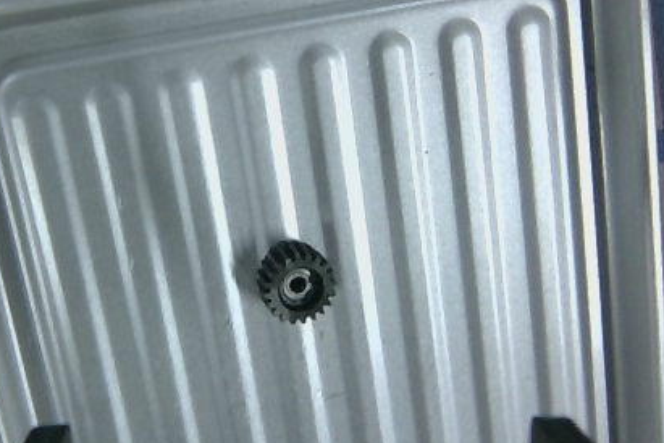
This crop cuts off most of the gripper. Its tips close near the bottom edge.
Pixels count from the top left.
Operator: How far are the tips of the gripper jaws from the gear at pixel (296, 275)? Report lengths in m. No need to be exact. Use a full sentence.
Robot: Measured from the fingertips, the gear at pixel (296, 275) is 0.06 metres away.
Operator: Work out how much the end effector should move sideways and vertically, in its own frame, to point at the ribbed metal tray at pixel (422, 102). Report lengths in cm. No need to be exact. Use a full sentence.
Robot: Aligning the claw with the ribbed metal tray at pixel (422, 102) in gripper coordinates takes 4 centimetres to the right and 7 centimetres up.
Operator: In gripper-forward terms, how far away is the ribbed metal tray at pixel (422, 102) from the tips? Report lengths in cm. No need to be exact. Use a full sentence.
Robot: Only counting the approach direction, the ribbed metal tray at pixel (422, 102) is forward of the fingertip plane by 7 centimetres.
